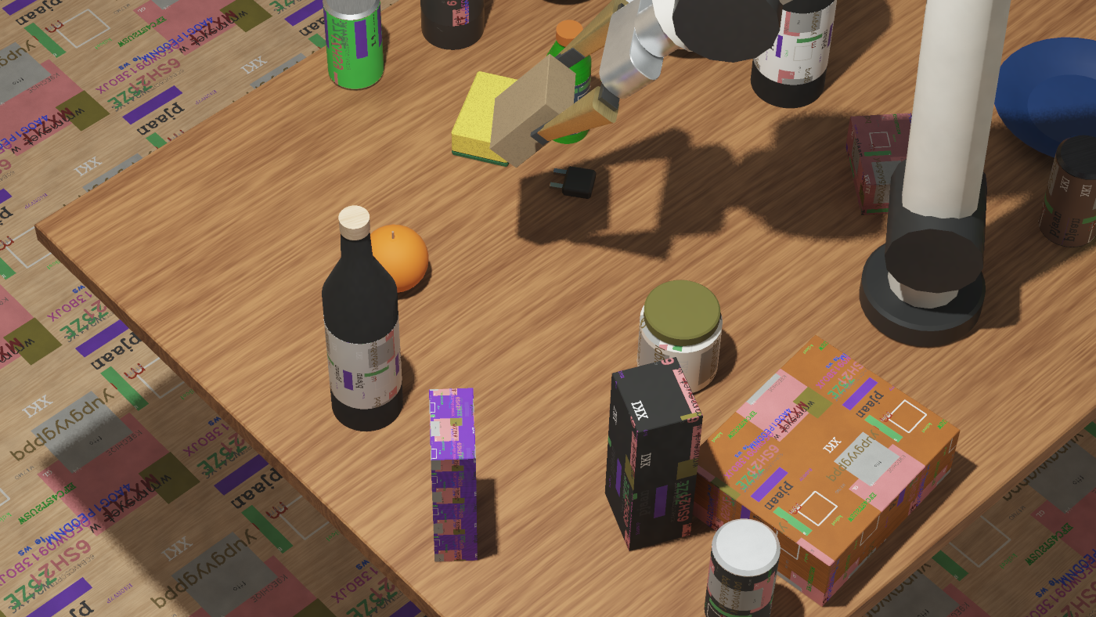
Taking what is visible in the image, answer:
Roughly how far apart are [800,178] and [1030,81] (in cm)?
32.0

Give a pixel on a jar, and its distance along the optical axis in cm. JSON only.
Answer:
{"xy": [682, 330], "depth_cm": 255.6}

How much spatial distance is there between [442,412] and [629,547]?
25.8cm

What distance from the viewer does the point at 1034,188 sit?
2.820m

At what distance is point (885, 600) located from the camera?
3408 millimetres

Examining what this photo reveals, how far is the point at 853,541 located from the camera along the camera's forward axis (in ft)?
7.950

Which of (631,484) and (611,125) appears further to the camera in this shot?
(611,125)

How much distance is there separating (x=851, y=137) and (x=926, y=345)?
11.34 inches

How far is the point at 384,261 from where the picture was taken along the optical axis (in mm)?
2659

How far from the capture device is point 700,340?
255.8 cm

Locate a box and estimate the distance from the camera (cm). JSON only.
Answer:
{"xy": [876, 156], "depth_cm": 277.7}

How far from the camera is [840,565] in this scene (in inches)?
95.79

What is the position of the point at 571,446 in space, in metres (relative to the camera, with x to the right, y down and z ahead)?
(0.025, 0.145, 2.582)

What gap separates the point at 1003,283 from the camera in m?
2.731

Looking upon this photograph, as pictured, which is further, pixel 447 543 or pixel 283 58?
pixel 283 58

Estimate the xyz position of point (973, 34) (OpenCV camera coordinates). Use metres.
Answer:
(0.405, -0.261, 2.340)

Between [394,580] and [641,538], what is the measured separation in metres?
0.254

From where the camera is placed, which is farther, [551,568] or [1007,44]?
[1007,44]

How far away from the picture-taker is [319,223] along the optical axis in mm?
2771
